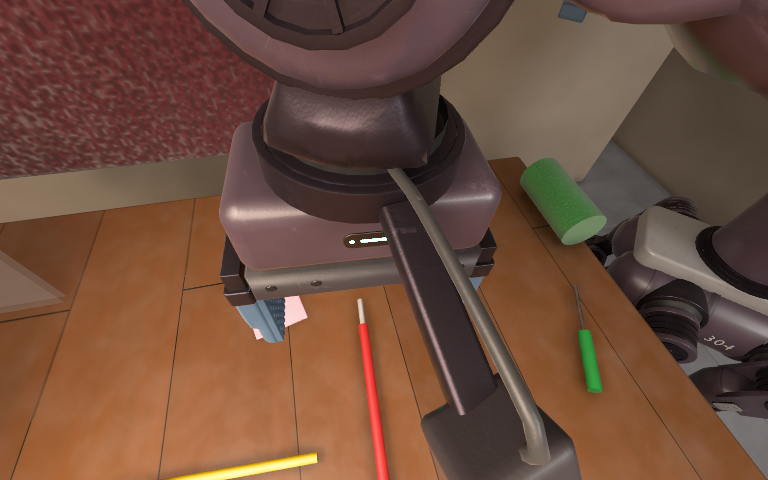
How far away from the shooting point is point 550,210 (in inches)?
21.57

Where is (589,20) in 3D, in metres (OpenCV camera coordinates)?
(0.688, -0.735, 1.117)

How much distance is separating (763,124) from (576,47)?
93.5 centimetres

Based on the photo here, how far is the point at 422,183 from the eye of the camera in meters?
0.09

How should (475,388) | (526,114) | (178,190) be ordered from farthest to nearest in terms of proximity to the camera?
1. (526,114)
2. (178,190)
3. (475,388)

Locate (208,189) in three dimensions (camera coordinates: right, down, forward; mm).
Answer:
(-668, -192, 1268)

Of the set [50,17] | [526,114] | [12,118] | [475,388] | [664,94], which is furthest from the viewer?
[664,94]

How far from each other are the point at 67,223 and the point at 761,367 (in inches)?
53.12

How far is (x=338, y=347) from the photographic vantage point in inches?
17.06

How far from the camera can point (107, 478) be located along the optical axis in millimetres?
339

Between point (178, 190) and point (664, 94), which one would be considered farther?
point (664, 94)

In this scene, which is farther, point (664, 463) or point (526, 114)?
point (526, 114)

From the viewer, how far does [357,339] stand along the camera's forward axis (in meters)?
0.44

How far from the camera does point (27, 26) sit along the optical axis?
1.311 ft

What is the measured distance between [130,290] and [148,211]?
0.15 m

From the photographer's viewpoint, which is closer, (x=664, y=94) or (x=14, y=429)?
(x=14, y=429)

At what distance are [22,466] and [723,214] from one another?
2345 mm

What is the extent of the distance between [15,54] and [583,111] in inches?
66.49

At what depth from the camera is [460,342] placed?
78mm

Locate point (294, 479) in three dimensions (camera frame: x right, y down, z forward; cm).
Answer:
(-9.3, 24.9, 34.6)

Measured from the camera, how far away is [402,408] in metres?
0.39

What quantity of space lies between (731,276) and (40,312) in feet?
4.03

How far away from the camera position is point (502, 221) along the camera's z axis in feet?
1.92
